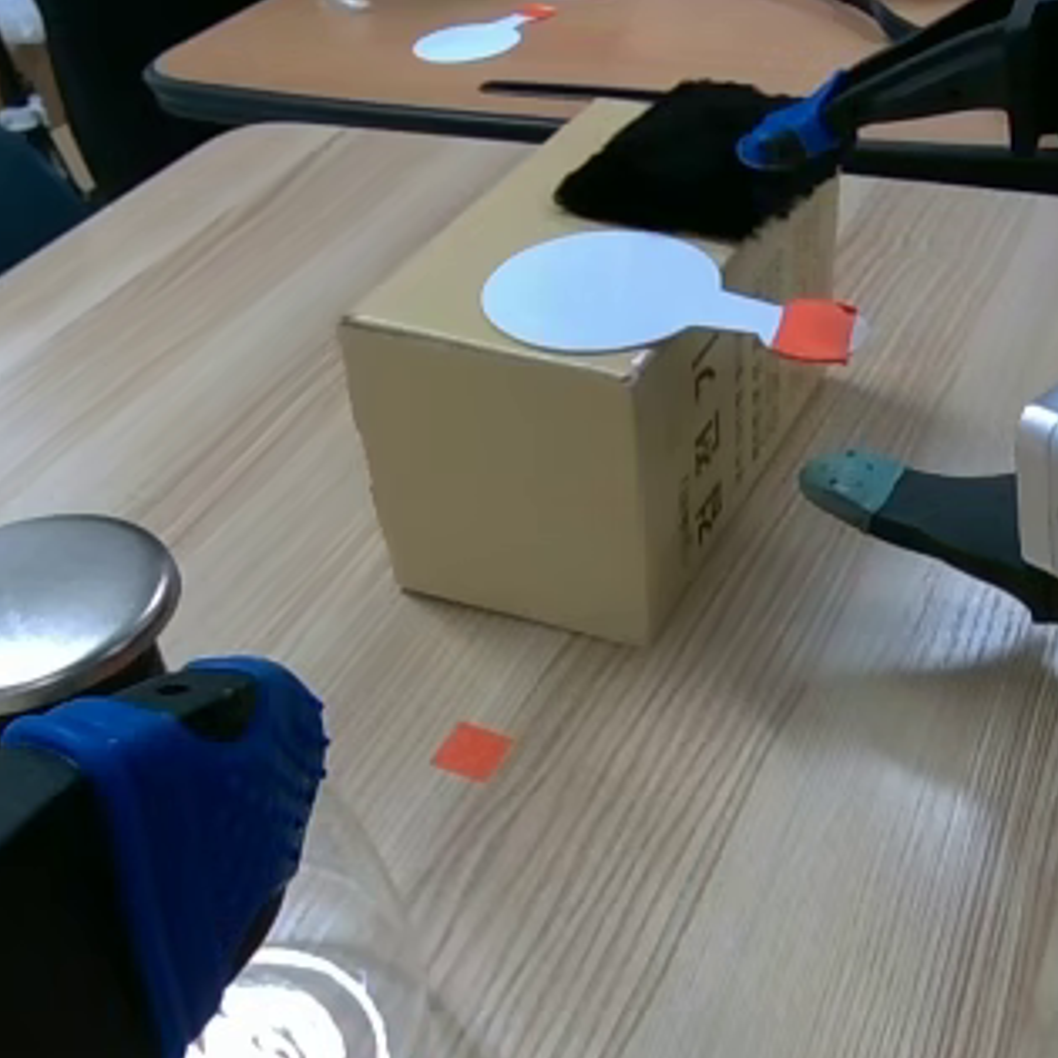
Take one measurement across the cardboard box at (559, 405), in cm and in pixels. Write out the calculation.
Actual span ~ 13.1 cm
Edges: (437, 236), (687, 581)
Apparent span = sqrt((687 - 437)**2 + (581 - 236)**2) = 426 px
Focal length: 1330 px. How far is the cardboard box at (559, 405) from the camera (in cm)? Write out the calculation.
Distance from the camera = focal length * actual span / apparent span = 1330 * 13.1 / 426 = 40.9 cm
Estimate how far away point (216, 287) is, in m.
0.611
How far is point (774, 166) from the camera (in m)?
0.383
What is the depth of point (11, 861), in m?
0.083
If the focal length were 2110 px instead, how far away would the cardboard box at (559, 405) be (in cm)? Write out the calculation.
Distance from the camera = focal length * actual span / apparent span = 2110 * 13.1 / 426 = 64.9 cm
